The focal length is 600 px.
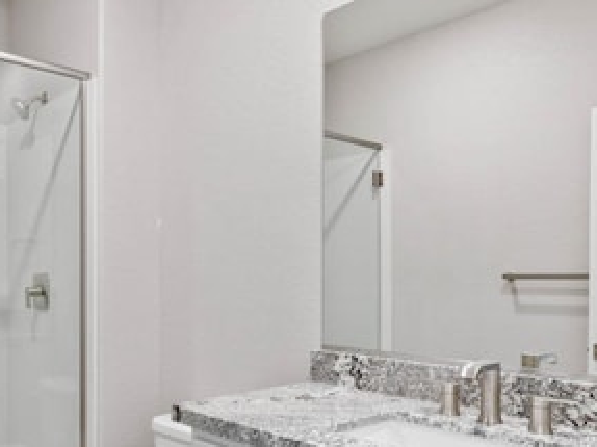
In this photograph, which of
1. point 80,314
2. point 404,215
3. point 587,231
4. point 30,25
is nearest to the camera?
point 587,231

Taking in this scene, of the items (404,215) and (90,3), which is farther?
(90,3)

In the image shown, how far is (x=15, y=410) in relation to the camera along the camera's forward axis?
7.75ft

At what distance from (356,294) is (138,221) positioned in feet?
3.38

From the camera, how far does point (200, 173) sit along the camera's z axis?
2.29m

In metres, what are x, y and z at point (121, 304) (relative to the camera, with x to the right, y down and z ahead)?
(-0.71, 0.33, 2.33)

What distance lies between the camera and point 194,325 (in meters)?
2.27

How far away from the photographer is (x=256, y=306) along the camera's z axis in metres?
2.06

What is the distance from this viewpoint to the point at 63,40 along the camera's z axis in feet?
8.40

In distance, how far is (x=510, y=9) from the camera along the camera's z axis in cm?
163

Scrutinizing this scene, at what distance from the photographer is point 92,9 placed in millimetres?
2387

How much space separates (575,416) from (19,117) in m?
2.16

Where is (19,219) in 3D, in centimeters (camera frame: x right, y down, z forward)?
(-117, -2, 239)

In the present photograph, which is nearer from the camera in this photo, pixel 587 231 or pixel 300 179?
pixel 587 231

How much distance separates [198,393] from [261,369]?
1.16 ft

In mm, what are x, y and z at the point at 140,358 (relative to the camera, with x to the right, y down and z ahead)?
(-647, 554, 2363)

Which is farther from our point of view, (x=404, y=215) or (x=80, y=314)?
(x=80, y=314)

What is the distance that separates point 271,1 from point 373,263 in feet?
3.11

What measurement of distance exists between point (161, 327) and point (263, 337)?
607 mm

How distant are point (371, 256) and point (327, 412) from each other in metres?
0.54

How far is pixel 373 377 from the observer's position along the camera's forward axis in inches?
67.9

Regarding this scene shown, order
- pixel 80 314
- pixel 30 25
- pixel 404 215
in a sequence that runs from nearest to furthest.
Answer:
pixel 404 215 → pixel 80 314 → pixel 30 25

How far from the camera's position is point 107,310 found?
2.28 m
